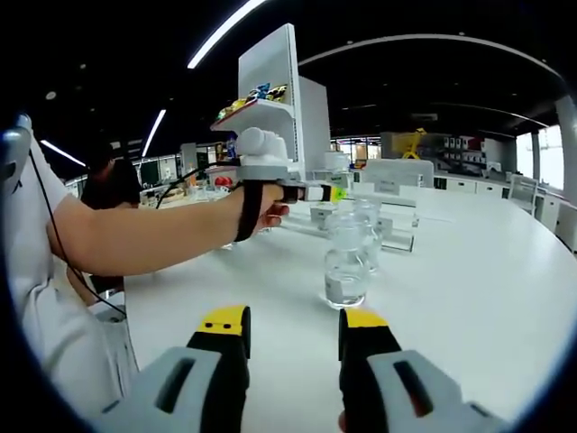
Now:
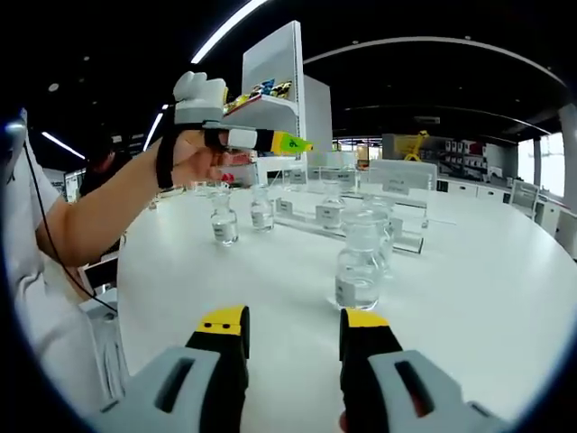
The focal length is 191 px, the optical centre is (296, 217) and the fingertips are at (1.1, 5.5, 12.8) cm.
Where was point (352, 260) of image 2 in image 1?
[339, 259]
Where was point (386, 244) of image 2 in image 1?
[374, 242]
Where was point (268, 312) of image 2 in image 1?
[266, 311]
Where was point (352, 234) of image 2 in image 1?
[336, 236]
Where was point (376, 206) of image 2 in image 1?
[362, 208]
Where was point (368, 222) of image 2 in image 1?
[351, 224]
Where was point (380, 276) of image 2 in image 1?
[367, 273]
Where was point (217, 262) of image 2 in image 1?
[217, 264]
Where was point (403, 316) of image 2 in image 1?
[391, 311]
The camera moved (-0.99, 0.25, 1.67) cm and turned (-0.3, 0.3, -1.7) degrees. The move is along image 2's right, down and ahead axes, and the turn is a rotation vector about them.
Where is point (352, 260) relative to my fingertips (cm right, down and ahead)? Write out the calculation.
Match in image 1: (339, 259)
Lens distortion: too large to triangulate
Depth by eye ~ 14.6 cm
Right of the camera ~ 4.6 cm
Down from the camera ~ 3.5 cm
Offset = (right, down, depth) - fingertips = (4.6, 3.5, 14.6) - (1.1, 5.5, 12.8) = (3.5, -2.0, 1.8) cm
Is that point where the fingertips would close? no
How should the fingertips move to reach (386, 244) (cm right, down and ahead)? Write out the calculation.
Match in image 1: (374, 242)
Lens distortion: too large to triangulate
Depth by eye ~ 19.9 cm
Right of the camera ~ 10.3 cm
Down from the camera ~ 3.1 cm
Offset = (right, down, depth) - fingertips = (10.3, 3.1, 19.9) - (1.1, 5.5, 12.8) = (9.2, -2.4, 7.1) cm
Is that point where the fingertips would close? no
